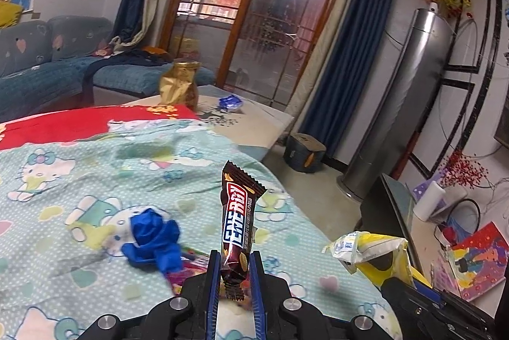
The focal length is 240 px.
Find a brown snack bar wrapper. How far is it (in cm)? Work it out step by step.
Location: (240, 195)
Endpoints: (234, 300), (244, 172)
Size in the image = √((244 − 234)² + (300 − 172)²) = 128 px
True size ≈ 7.8 cm
Depth = focal length × true size ÷ size in the image = 240 × 7.8 ÷ 128 = 14.6 cm
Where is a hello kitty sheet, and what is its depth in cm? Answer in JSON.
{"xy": [74, 196], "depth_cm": 24.8}
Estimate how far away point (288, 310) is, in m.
0.07
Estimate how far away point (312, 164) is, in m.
1.83
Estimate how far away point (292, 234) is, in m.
0.33
